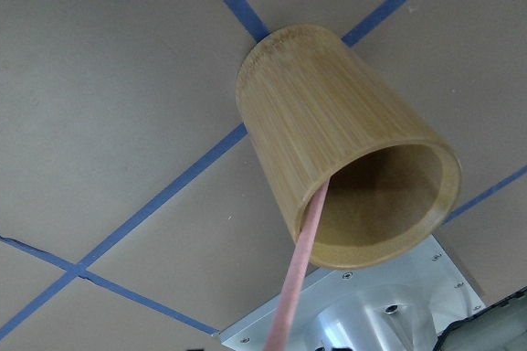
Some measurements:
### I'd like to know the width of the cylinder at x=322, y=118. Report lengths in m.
about 0.075 m

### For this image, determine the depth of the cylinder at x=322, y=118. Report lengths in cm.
about 19.1 cm

